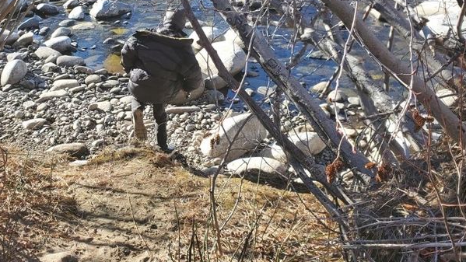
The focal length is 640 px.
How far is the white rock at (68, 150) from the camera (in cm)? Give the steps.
Endpoints: (47, 150), (88, 150)
Physical span ≈ 38.3 cm
Apparent span = 88 − 47 = 41 px
Distance = focal length × physical span / apparent span = 640 × 38.3 / 41 = 597.9 cm
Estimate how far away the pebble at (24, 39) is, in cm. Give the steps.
Endpoints: (12, 46), (33, 36)
Physical span ≈ 35.0 cm
Apparent span = √((33 − 12)² + (46 − 36)²) = 23 px
Distance = focal length × physical span / apparent span = 640 × 35.0 / 23 = 973.9 cm
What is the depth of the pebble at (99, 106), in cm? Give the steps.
Endpoints: (89, 106), (112, 106)
Physical span ≈ 26.6 cm
Apparent span = 112 − 89 = 23 px
Distance = focal length × physical span / apparent span = 640 × 26.6 / 23 = 740.2 cm
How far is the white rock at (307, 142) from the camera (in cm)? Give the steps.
Endpoints: (293, 132), (317, 154)
Physical span ≈ 31.8 cm
Apparent span = √((317 − 293)² + (154 − 132)²) = 33 px
Distance = focal length × physical span / apparent span = 640 × 31.8 / 33 = 616.7 cm
